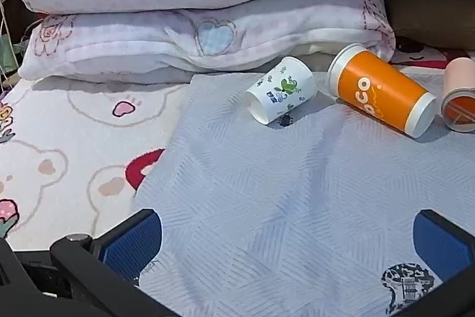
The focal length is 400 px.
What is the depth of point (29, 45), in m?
0.598
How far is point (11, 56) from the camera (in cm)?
106.3
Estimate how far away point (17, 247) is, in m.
0.377
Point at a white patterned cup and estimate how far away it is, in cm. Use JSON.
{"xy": [288, 84], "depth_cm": 51.2}
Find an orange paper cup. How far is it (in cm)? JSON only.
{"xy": [362, 79], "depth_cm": 49.4}
